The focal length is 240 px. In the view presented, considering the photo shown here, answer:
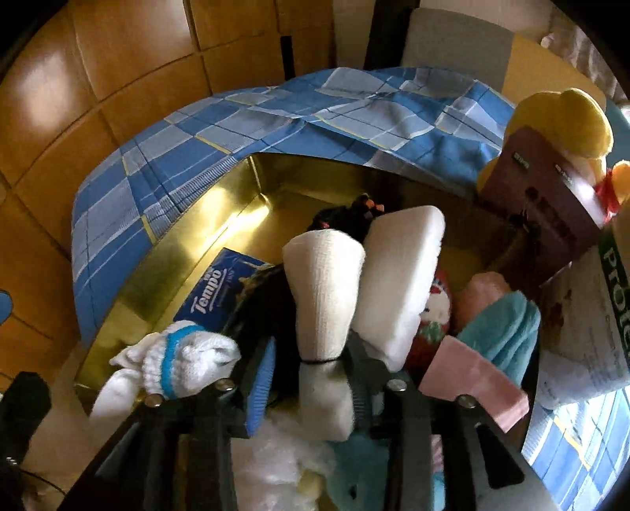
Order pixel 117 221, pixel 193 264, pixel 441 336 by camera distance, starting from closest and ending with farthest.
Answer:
pixel 441 336, pixel 193 264, pixel 117 221

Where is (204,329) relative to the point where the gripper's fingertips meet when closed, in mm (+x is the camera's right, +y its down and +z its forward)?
(-71, 0, 18)

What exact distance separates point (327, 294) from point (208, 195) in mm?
155

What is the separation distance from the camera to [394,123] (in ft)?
1.061

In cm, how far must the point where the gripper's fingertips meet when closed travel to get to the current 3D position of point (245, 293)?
5.8

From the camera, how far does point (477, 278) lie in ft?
0.452

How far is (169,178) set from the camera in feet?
0.999

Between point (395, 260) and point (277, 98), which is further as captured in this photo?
point (277, 98)

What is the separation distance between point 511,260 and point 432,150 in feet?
0.681

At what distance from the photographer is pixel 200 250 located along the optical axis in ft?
0.691

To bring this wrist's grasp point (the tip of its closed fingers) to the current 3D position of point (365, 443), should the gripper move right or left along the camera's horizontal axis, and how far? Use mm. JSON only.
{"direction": "right", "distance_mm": 24}

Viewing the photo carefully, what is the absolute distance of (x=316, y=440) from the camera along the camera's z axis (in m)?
0.096

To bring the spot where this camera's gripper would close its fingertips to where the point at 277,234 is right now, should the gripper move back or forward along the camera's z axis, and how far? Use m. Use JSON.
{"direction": "forward", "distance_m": 0.095}

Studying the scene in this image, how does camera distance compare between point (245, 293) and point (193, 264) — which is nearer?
point (245, 293)

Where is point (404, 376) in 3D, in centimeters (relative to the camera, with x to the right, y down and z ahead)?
(4.8, 5.2, 10.9)

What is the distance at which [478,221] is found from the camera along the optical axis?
0.534ft

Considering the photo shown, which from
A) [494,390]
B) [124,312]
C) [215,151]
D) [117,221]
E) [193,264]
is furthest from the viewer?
[215,151]

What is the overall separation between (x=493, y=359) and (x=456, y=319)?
44 millimetres

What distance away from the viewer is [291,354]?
0.129 metres

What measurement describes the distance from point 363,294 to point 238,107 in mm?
529

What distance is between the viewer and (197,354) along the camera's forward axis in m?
0.104

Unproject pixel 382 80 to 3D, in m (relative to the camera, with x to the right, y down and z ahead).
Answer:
(0.185, -0.491, 0.445)

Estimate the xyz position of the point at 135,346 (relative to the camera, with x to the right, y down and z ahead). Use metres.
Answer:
(-0.113, 0.047, 0.122)

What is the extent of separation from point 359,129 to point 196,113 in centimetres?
43.5

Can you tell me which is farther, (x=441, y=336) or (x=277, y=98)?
(x=277, y=98)

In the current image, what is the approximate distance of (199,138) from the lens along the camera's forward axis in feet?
1.210

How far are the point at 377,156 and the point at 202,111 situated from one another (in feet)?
1.575
